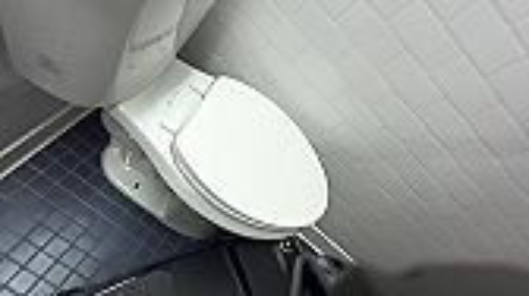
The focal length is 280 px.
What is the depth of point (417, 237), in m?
1.035
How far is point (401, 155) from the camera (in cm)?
82.2
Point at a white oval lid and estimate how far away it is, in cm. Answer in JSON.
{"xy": [244, 149], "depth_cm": 69.2}
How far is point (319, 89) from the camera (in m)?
0.781
